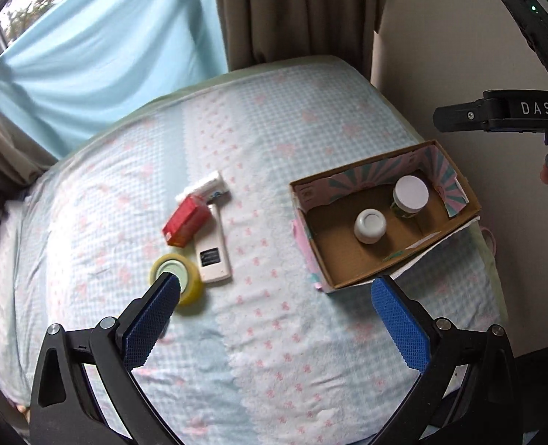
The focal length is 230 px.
* **lens-to-blue checked sheet at column 276, row 132 distance:** 51.2 centimeters.
* **camera range to the open cardboard box at column 315, row 254:** 30.4 centimeters.
* **line length the red box at column 186, row 221 to the spot at pixel column 195, row 164:** 17.6 centimeters.
* **nearer item, the spot at pixel column 278, row 149 vs the larger white-lidded jar at column 410, row 195:** The larger white-lidded jar at column 410, row 195.
* **estimated 3D distance, the white tube at column 202, row 186 to the larger white-lidded jar at column 410, row 195:** 39.3 centimeters.
* **the yellow tape roll at column 192, row 283 vs the white tube at column 202, row 186 farther:** The white tube.
* **the small grey-white jar at column 370, row 227 depth from viewpoint:** 35.3 centimeters.
